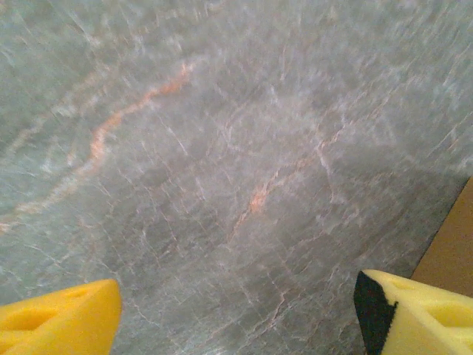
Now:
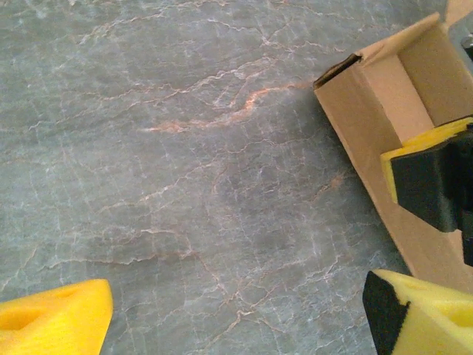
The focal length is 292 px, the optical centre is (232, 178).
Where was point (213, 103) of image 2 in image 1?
[42, 169]
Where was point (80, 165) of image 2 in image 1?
out of view
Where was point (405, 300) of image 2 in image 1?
on the gripper
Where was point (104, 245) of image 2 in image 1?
out of view
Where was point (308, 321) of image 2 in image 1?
out of view
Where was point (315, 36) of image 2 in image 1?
[171, 0]
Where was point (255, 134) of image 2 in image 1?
[119, 187]
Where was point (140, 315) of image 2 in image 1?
out of view
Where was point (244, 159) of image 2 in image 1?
[114, 227]
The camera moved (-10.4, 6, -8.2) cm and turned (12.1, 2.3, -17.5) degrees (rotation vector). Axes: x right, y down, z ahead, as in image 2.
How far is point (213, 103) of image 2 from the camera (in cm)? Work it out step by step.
In image 1: (42, 169)
Lens distortion: small
With the camera's turn undone = (42, 169) rotated by (-12.1, -2.3, 17.5) degrees = (29, 170)
Disparity in x = 29 - 213 = -184 px
Pixels from centre = 29 - 232 = -203 px
Depth = (focal length · move right - pixels from centre · move ahead) / disparity = (292 · (-10.4) - (-203) · (-8.2)) / (-184) = (-3036.8 - 1664.6) / (-184) = -4701.4 / (-184) = 25.6 cm
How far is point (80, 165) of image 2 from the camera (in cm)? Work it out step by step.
In image 1: out of view, so can't triangulate
Depth by eye ≈ 21.2 cm
